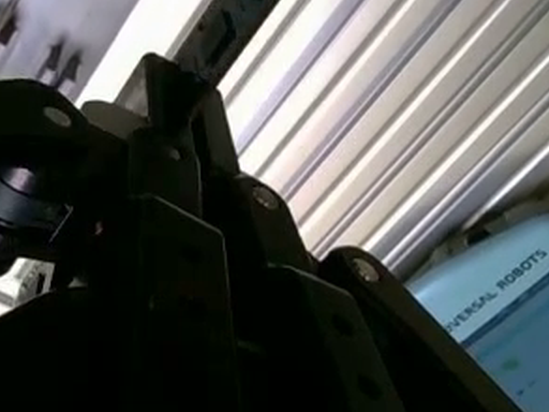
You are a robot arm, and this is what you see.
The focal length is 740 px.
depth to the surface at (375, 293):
116 millimeters
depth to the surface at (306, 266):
113 millimeters
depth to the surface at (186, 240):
93 millimeters
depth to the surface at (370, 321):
114 millimeters
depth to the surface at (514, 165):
428 millimeters
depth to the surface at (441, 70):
389 millimeters
